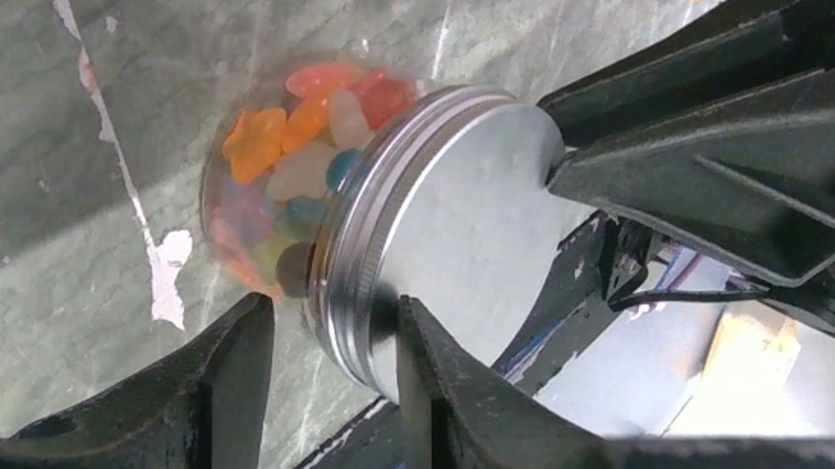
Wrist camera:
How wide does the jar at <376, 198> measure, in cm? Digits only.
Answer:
6.5
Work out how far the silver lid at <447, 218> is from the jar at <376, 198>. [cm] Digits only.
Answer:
2.0
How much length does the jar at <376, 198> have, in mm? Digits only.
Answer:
101
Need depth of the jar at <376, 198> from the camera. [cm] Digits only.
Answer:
14.0
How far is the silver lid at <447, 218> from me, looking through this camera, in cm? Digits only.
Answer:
15.0
